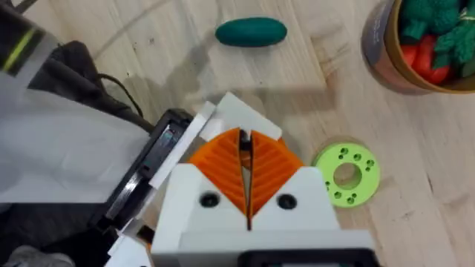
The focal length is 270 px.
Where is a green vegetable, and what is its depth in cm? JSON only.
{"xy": [251, 33], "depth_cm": 33.4}
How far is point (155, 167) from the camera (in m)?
0.19
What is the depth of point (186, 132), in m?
0.19
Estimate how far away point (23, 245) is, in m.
1.41
